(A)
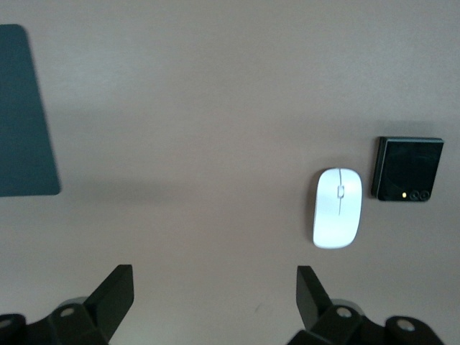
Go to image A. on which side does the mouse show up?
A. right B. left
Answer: A
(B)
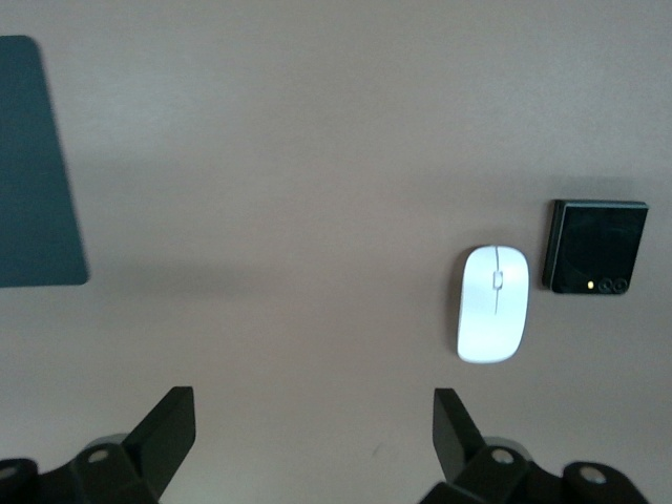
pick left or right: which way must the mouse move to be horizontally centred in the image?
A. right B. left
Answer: B
